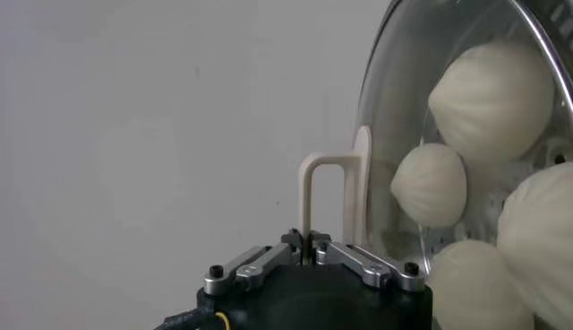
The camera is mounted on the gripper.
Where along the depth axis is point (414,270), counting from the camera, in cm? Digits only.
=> 15.4
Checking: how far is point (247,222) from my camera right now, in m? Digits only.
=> 0.519
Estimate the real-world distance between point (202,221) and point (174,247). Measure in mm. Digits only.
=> 72
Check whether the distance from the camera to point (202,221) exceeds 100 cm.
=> No.
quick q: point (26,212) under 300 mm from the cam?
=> No.
